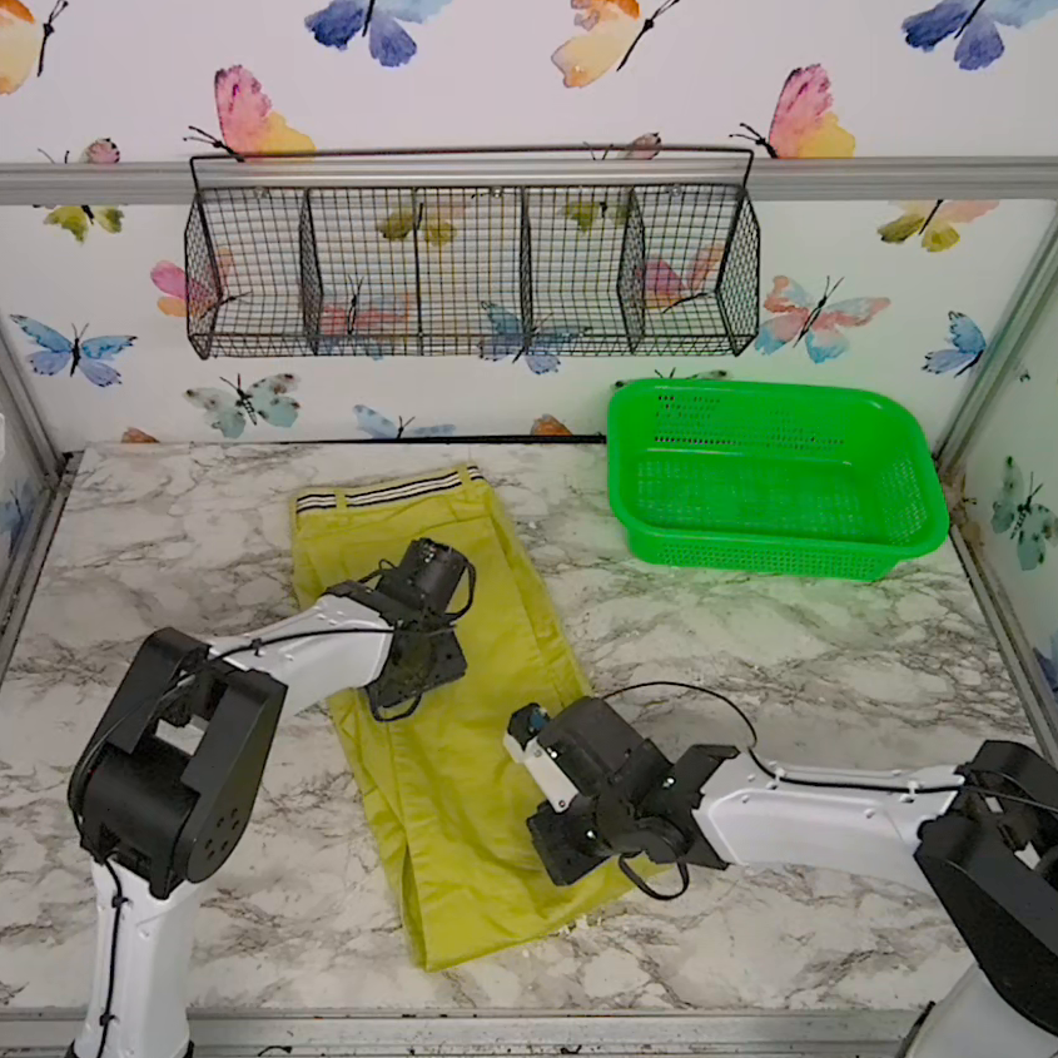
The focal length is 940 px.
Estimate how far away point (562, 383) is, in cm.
120.9
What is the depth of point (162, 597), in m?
1.100
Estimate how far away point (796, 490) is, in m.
1.200
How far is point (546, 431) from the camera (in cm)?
128.0
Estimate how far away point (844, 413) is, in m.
1.168
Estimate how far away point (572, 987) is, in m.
0.831
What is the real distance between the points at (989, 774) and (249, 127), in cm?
85.0
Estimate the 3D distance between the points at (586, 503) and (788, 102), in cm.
49.0
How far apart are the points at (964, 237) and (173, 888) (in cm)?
101.7
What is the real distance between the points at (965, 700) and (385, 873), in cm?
64.4
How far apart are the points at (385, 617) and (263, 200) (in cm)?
47.8
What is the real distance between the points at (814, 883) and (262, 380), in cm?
84.4
